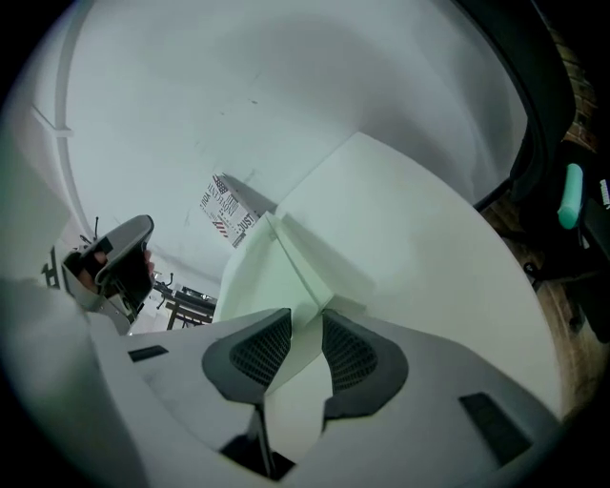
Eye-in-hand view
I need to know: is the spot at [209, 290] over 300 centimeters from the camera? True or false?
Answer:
false
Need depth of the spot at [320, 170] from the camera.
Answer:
37.7 centimeters
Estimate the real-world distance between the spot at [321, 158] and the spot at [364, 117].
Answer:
16.6 centimeters
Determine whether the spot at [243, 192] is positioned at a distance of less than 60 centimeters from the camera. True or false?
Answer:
true
